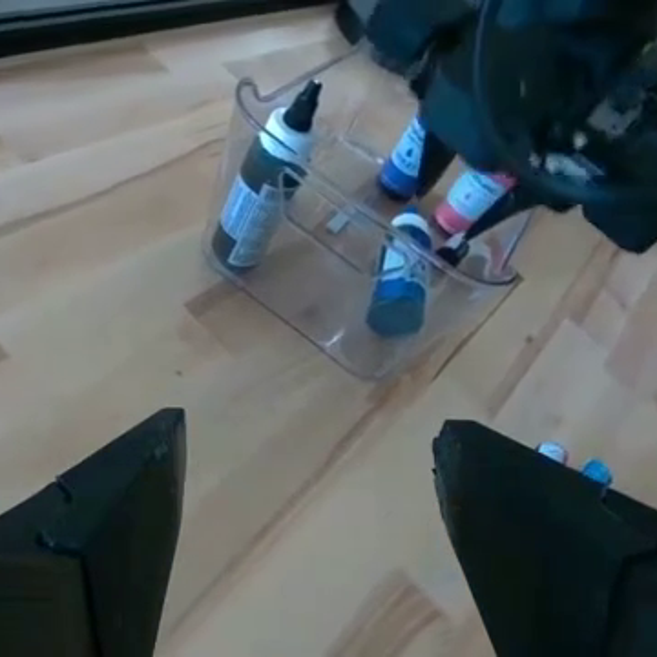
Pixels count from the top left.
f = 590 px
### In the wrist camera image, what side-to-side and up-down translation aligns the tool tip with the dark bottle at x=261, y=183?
left by 1.1cm, then up by 2.4cm

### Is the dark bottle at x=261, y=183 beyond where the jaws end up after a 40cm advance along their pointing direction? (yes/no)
no

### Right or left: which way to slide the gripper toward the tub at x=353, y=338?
right

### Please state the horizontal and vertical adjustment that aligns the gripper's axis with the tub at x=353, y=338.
right by 4.5cm, then down by 7.1cm

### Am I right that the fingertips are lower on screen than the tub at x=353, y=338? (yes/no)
yes

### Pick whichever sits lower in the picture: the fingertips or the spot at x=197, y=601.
the spot at x=197, y=601

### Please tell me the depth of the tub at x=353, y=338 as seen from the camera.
approx. 36.6cm

